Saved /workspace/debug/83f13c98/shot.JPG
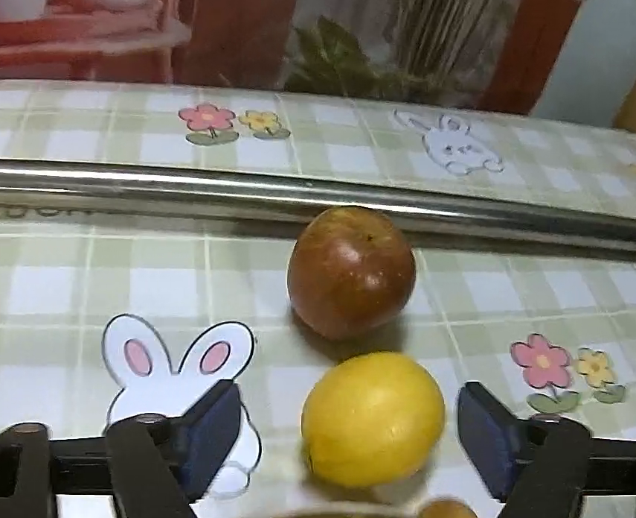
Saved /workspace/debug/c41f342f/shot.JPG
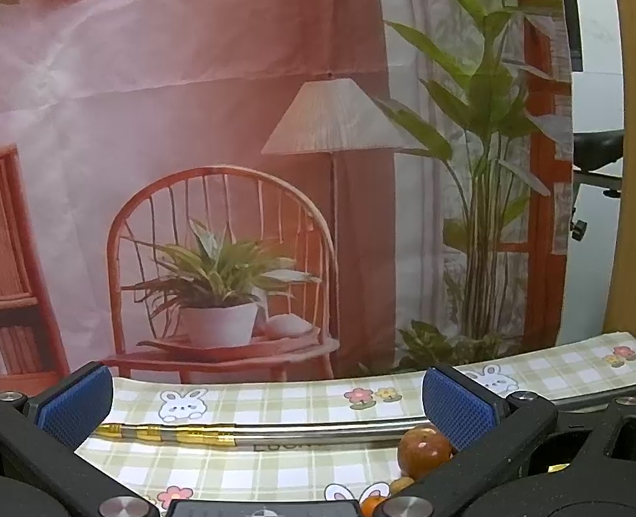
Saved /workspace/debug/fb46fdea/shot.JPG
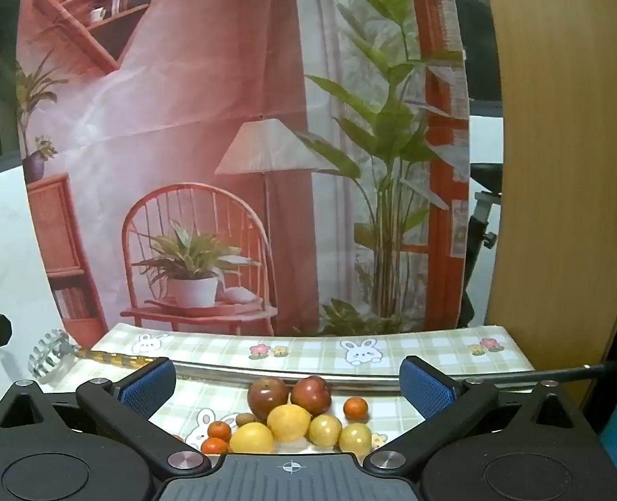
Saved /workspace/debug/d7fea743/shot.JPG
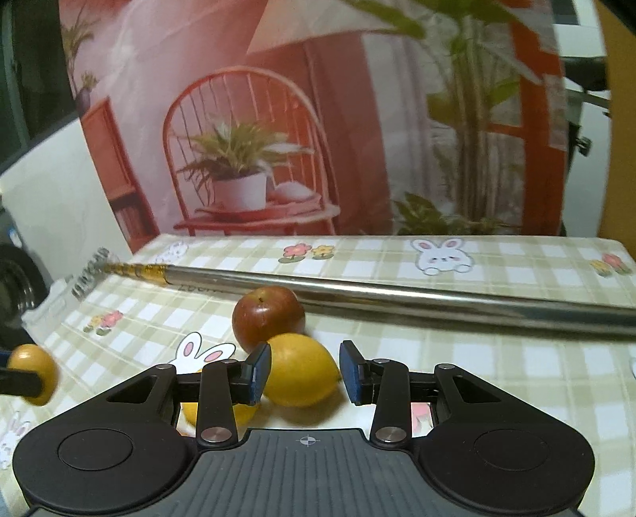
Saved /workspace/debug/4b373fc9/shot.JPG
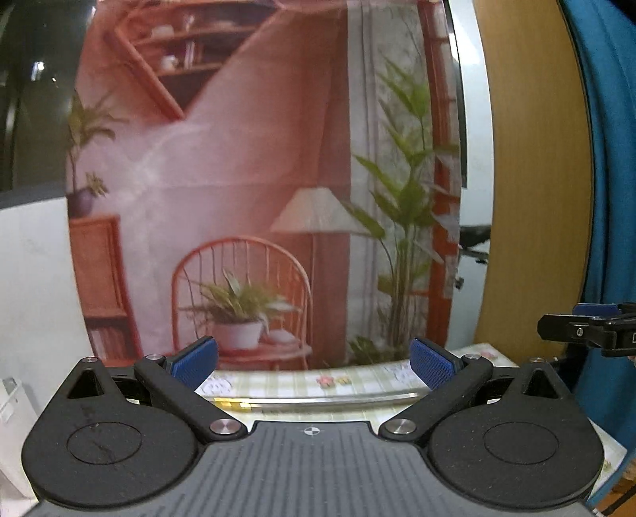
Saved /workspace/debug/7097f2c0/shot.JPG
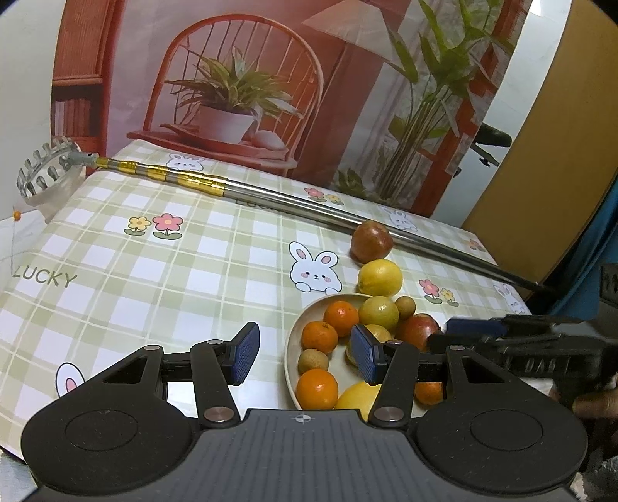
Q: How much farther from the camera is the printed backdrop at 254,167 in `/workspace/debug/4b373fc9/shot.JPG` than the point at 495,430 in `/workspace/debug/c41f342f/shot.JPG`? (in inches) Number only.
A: 26
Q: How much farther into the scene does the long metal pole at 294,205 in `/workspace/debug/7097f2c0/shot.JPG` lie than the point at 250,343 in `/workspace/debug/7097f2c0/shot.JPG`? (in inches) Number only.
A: 13
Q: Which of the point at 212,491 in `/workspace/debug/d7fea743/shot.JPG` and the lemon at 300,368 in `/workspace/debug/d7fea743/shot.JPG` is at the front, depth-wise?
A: point at 212,491 in `/workspace/debug/d7fea743/shot.JPG`
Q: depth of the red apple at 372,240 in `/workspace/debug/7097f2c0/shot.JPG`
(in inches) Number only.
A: 16
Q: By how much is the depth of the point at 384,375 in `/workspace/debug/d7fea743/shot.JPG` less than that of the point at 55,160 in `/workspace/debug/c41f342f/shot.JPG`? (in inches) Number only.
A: 25
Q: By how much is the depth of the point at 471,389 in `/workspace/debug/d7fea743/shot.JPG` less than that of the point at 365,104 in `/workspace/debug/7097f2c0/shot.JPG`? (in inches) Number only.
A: 23
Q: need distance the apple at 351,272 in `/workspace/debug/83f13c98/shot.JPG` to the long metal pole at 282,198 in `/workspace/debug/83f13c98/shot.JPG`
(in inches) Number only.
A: 3
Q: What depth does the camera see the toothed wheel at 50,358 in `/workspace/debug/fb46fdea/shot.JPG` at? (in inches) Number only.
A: 24
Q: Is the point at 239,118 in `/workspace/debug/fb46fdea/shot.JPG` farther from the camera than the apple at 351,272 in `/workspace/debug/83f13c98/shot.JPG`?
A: Yes
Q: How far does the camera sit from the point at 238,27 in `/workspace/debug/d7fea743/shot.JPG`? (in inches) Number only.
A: 16
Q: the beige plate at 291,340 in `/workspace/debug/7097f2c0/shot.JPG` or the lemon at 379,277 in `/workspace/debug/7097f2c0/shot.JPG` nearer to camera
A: beige plate
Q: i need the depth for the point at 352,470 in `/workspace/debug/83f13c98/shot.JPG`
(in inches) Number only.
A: 8
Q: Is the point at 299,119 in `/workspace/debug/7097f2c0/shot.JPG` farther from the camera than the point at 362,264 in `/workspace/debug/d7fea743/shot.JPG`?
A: Yes
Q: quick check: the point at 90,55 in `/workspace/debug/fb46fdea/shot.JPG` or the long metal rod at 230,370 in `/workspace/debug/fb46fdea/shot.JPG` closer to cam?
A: long metal rod at 230,370 in `/workspace/debug/fb46fdea/shot.JPG`
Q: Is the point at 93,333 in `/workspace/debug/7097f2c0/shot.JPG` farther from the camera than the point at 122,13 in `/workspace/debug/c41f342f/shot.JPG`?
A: No
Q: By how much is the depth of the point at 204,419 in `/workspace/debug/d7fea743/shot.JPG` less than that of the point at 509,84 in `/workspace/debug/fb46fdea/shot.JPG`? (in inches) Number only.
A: 18
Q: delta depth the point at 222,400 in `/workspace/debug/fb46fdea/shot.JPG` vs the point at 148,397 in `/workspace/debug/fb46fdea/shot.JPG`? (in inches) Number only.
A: 17
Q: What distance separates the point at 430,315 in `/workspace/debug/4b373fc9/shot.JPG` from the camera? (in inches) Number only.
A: 37
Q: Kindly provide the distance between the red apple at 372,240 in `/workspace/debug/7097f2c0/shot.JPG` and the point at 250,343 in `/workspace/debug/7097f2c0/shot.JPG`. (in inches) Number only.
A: 12
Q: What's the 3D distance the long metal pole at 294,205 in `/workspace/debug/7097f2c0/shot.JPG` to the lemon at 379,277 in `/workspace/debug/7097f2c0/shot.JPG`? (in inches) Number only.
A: 7
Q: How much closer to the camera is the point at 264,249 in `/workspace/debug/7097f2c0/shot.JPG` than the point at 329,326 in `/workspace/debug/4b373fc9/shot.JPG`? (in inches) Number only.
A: 20
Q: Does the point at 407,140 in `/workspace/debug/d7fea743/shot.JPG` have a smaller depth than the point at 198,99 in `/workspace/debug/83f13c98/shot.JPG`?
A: No
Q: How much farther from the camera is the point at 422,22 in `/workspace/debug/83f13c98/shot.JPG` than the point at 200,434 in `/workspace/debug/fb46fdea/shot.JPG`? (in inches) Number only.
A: 7
